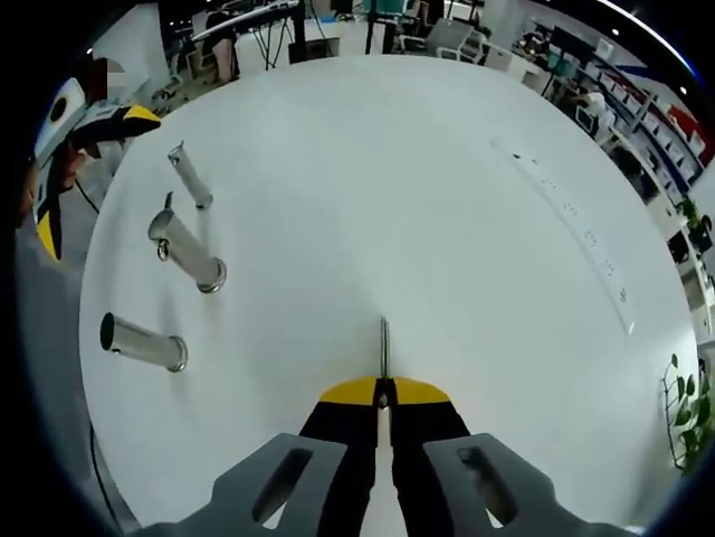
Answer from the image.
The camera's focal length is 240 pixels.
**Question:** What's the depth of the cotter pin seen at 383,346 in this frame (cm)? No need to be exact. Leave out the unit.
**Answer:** 13

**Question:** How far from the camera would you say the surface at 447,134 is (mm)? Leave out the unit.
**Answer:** 233

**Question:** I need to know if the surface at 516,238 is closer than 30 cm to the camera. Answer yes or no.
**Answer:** Yes.

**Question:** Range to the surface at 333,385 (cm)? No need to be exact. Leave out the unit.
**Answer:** 12

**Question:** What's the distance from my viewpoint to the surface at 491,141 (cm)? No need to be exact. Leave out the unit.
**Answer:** 24

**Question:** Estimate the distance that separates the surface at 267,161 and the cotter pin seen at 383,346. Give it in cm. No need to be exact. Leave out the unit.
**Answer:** 19

